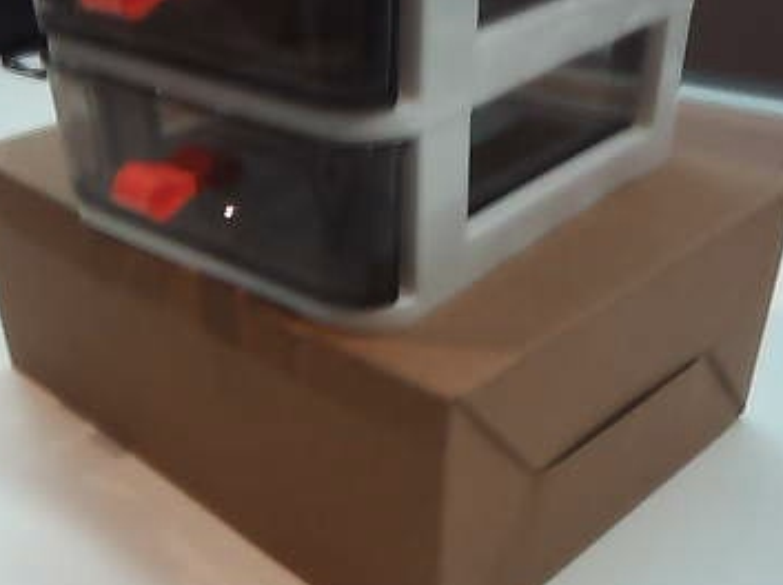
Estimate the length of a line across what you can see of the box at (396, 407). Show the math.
Physical size ≈ 25.2 cm
Opposite edges: (54, 392), (728, 423)
Size in the image = √((728 − 54)² + (423 − 392)²) = 675 px
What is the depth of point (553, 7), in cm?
26.6
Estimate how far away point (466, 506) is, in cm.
25.4
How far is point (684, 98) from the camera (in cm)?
67.7
